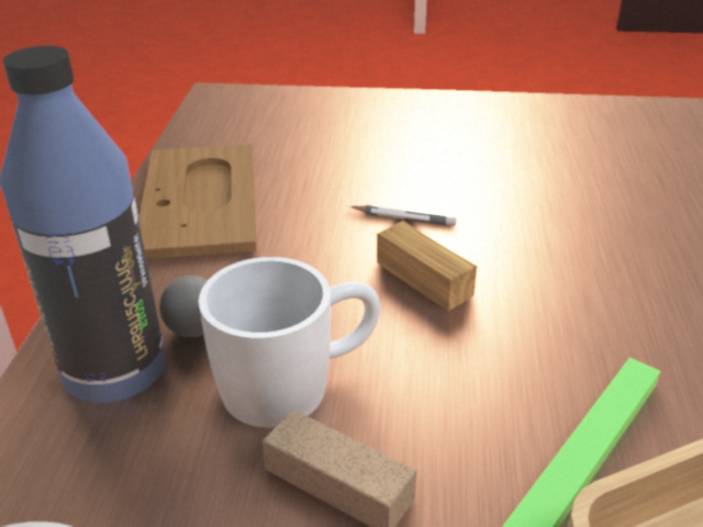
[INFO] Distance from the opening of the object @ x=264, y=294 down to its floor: 70 mm
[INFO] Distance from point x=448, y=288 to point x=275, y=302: 120 mm
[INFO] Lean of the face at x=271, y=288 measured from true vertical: 1°
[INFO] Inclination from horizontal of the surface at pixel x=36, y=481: 0°
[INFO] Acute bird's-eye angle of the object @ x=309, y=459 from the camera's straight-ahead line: 57°
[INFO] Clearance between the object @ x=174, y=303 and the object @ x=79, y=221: 5 mm
